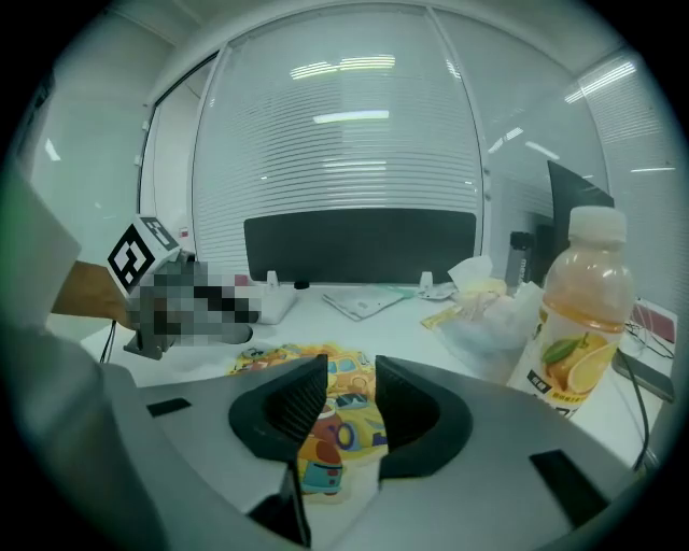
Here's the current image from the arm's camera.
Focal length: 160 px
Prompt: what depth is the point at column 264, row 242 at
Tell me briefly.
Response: Depth: 550 millimeters.

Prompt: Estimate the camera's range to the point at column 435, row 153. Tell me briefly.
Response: Roughly 429 millimeters.

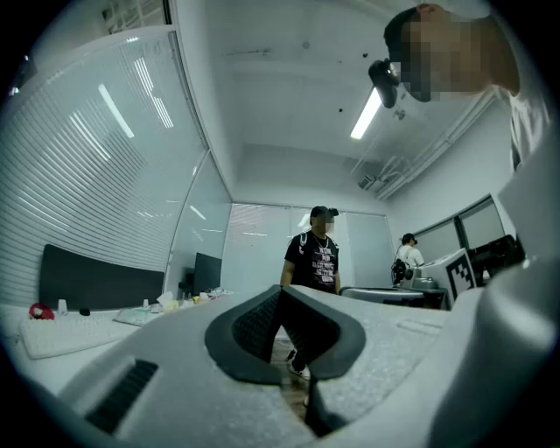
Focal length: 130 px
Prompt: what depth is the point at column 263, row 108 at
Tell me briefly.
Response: Depth: 2019 millimeters.

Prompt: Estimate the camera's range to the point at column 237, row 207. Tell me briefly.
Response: Roughly 2573 millimeters.

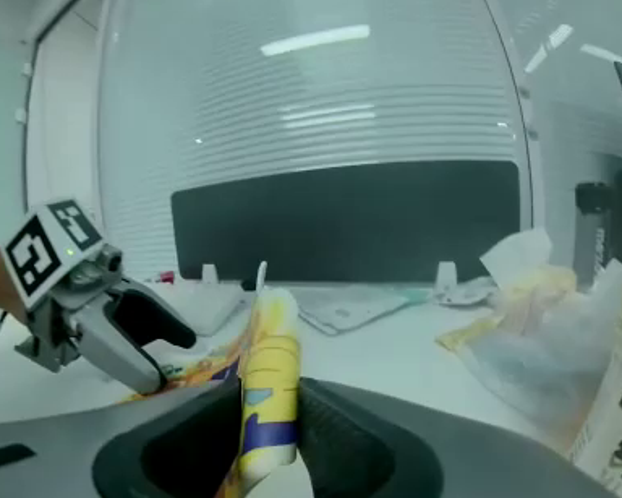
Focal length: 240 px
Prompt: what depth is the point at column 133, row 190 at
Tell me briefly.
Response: Depth: 633 millimeters.

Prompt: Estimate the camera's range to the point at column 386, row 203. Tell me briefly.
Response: Roughly 492 millimeters.

